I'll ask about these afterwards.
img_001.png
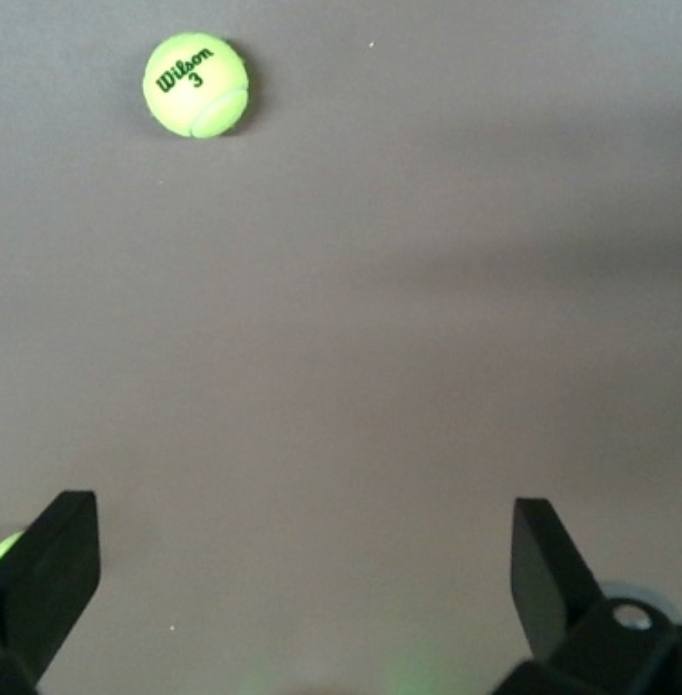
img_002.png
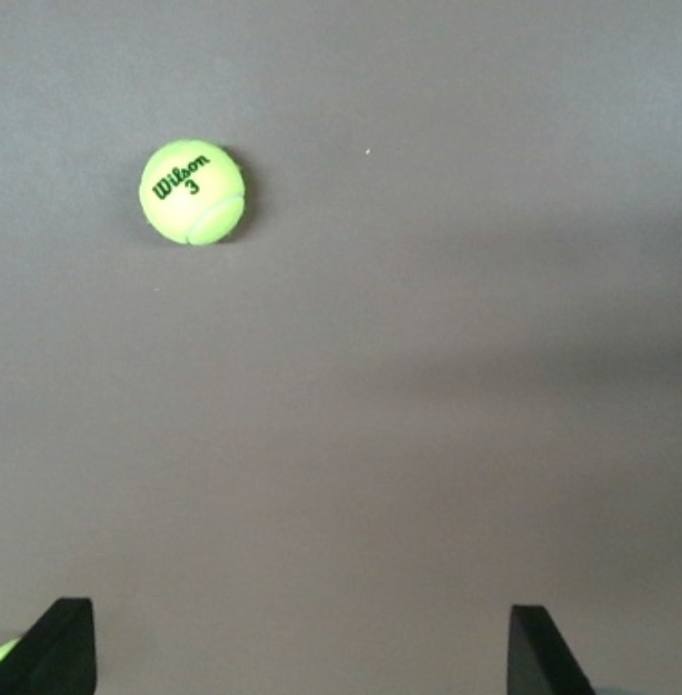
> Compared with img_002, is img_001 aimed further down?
Yes.
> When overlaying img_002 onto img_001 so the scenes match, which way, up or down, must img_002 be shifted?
Up.
